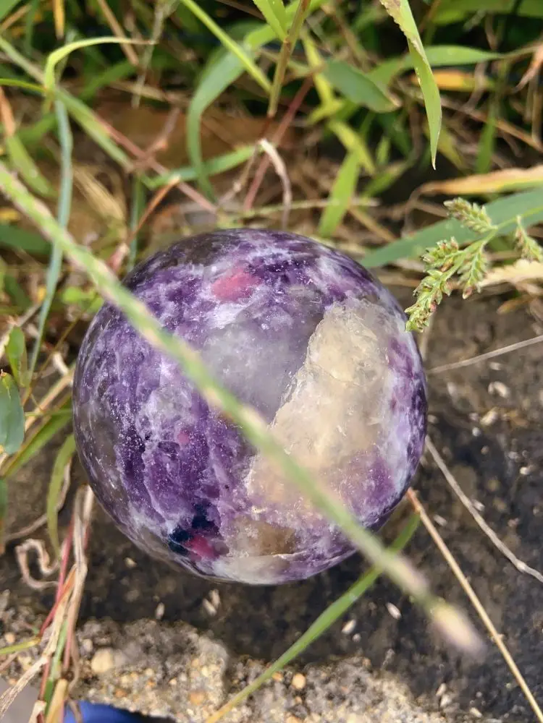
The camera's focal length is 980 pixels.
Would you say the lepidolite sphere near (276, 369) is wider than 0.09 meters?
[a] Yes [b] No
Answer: b
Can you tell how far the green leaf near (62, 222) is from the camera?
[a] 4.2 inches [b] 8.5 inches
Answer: b
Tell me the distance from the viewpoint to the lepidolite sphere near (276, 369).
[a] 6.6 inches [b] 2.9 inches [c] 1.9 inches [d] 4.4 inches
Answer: a
